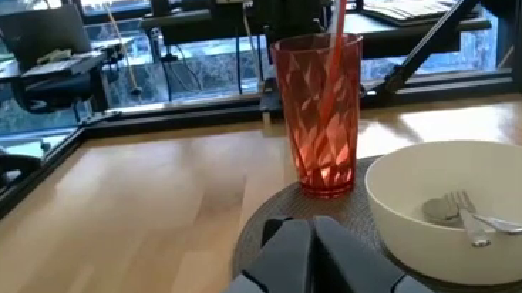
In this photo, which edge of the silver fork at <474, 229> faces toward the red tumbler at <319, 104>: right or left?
left
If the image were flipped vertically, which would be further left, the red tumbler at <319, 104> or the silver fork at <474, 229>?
the red tumbler
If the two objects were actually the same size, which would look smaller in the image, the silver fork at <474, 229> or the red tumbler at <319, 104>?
the red tumbler
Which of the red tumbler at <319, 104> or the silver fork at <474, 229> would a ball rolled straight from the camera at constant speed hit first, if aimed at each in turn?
the silver fork
